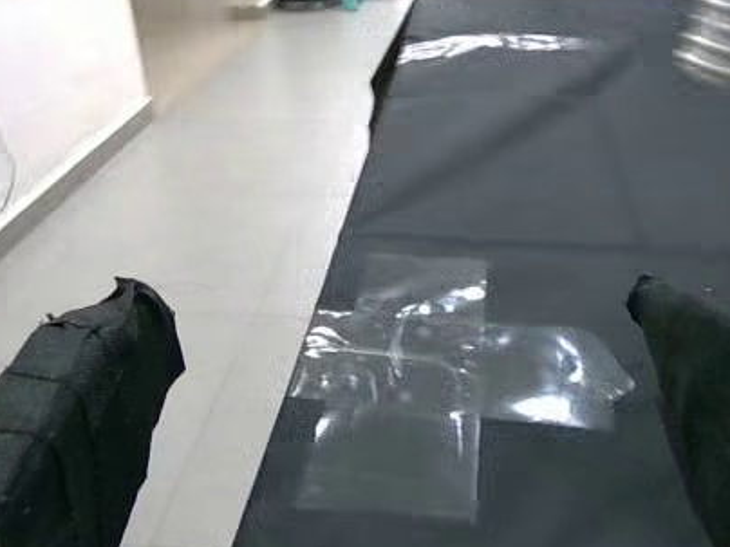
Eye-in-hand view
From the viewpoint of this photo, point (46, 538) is 7 cm away.
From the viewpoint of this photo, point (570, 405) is 28 cm away.
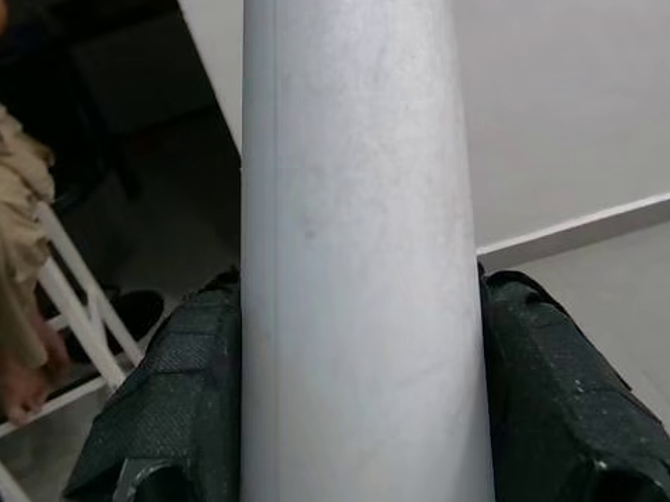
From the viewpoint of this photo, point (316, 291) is 7 cm away.
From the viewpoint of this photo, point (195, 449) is 6 cm away.
